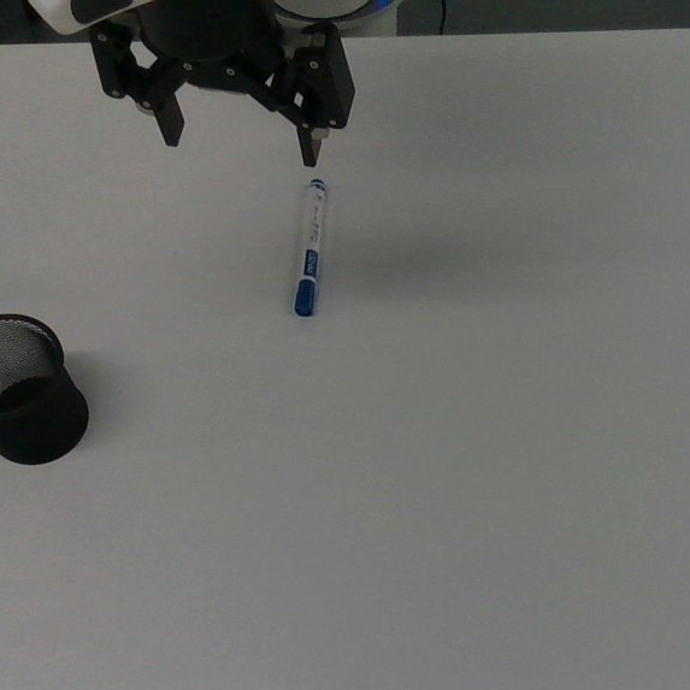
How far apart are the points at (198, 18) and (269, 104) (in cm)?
8.7
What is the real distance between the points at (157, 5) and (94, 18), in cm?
4.2
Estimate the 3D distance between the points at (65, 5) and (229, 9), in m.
0.086
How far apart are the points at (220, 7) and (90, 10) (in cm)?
6.8
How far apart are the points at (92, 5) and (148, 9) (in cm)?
4.9
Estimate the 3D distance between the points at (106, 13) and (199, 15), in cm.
5.0
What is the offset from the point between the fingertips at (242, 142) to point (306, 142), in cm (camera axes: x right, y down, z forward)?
4.4, 0.8, -3.1
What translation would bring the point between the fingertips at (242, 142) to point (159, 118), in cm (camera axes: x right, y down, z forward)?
-4.8, -0.8, -2.5
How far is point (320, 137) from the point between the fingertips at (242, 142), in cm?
6.1
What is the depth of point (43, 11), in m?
0.496
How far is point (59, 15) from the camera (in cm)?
49.8
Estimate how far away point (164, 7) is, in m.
0.541
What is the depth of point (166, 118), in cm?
67.5
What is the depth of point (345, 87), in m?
0.638
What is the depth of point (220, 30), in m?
0.557
